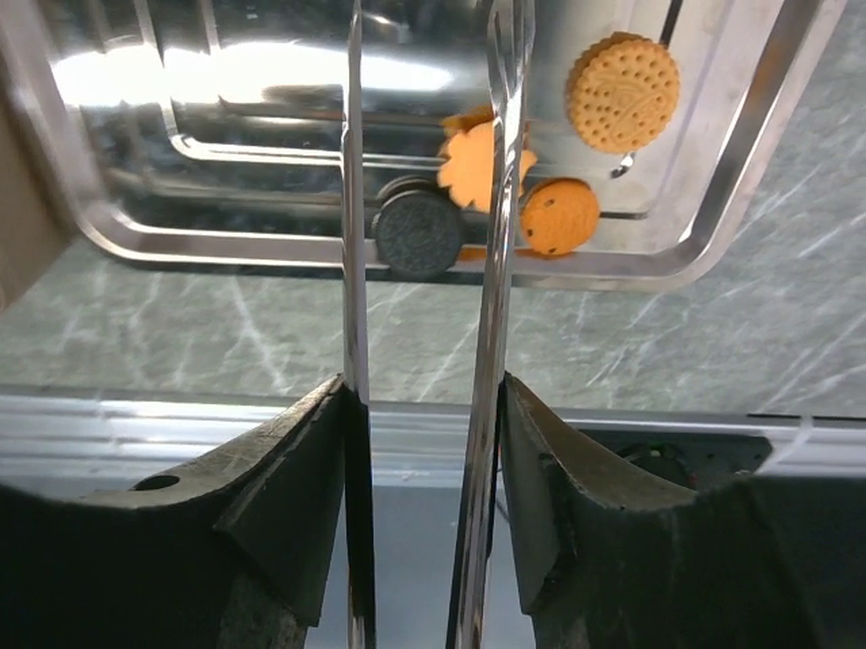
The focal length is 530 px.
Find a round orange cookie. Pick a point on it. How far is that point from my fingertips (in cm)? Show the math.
Where the fingertips would meet: at (424, 387), depth: about 14.9 cm
Round orange cookie: at (560, 215), depth: about 27.4 cm
Ahead = object depth - fingertip depth = 27.4 - 14.9 = 12.5 cm
Right of the fingertips: about 6.6 cm
Down from the fingertips: about -7.3 cm
Total distance = sqrt(ahead^2 + right^2 + down^2) = sqrt(12.5^2 + 6.6^2 + (-7.3)^2) = 15.9 cm
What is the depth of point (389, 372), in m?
0.356
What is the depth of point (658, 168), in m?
0.269
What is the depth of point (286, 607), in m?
0.091
